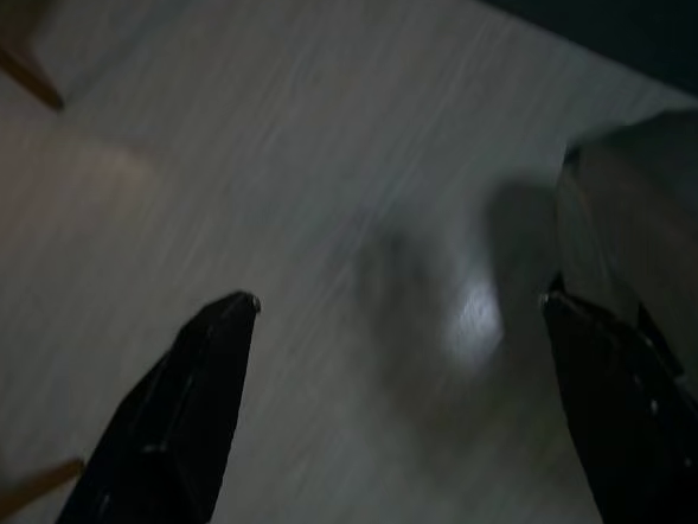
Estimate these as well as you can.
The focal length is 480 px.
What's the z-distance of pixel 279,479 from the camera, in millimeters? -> The camera is 565 mm from pixel 279,479.
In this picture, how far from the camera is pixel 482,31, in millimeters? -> Pixel 482,31 sits about 543 mm away.
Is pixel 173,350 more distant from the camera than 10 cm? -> no
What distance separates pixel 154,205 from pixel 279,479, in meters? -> About 0.38 m.
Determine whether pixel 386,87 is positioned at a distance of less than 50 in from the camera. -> yes
